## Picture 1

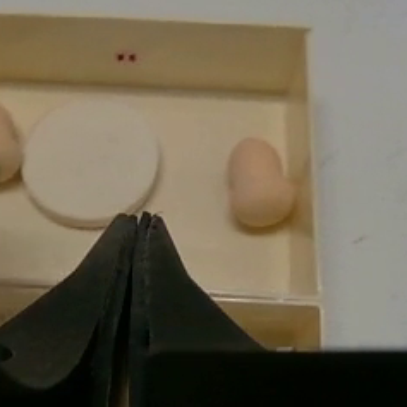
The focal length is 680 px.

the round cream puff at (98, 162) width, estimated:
8.7 centimetres.
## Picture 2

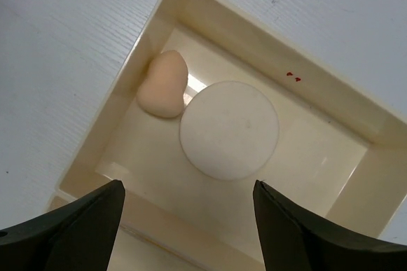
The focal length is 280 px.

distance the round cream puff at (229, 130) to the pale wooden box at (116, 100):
9.8 centimetres.
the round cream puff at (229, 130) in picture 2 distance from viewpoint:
24.2 centimetres.
